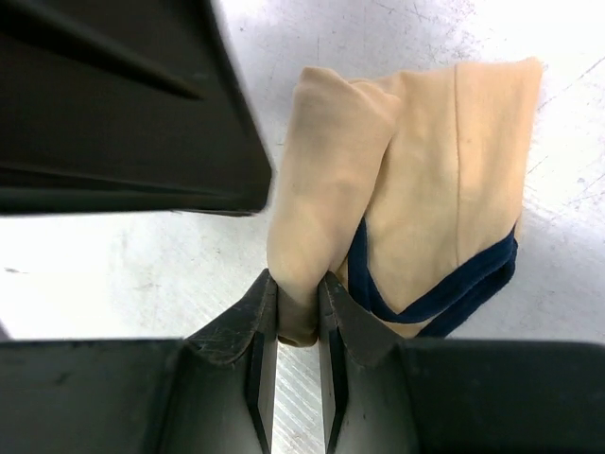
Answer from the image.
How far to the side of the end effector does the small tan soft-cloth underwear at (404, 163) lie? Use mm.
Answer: right: 40
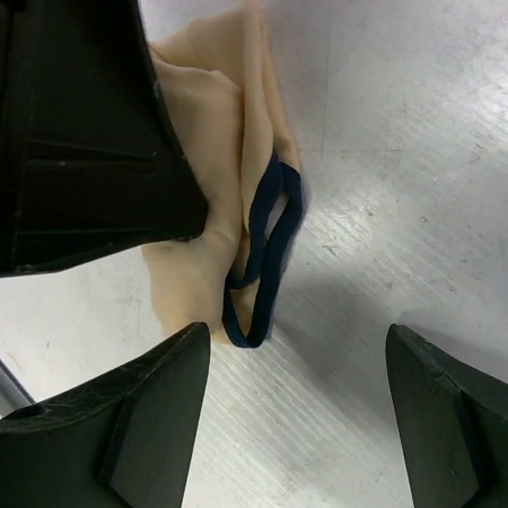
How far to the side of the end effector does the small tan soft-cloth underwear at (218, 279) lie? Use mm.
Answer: left: 26
